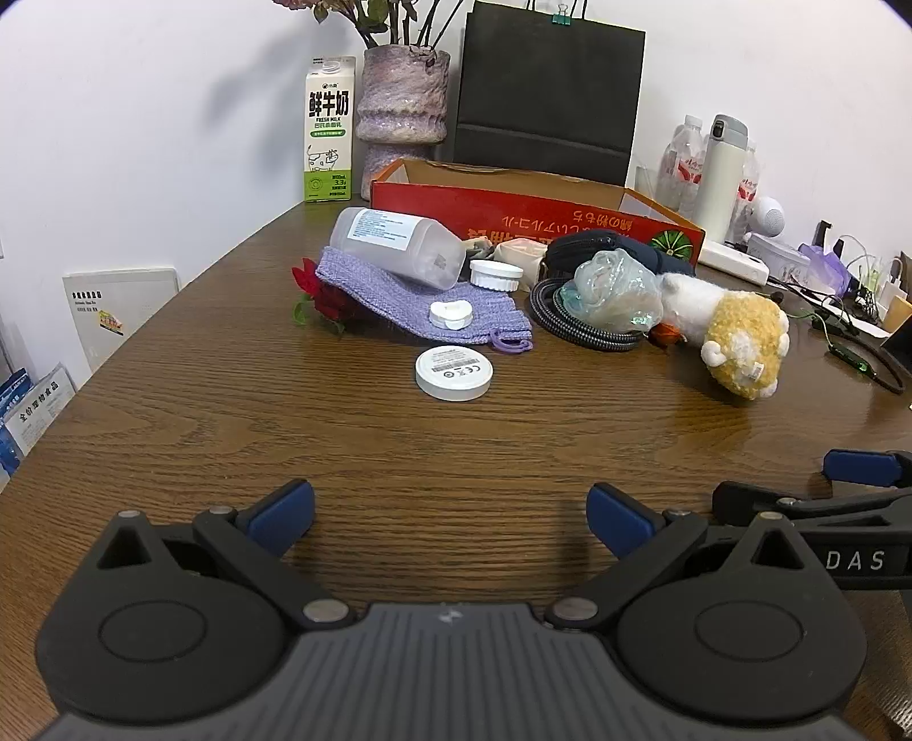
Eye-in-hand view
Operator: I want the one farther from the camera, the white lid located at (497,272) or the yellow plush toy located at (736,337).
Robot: the white lid
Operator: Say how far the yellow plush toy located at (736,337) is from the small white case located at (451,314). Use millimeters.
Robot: 179 millimeters
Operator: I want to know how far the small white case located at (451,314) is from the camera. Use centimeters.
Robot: 26.7 centimeters
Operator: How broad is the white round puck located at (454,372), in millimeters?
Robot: 40 millimeters
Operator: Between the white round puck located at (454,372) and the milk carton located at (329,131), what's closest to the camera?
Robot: the white round puck
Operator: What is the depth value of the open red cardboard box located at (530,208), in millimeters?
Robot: 351 millimeters
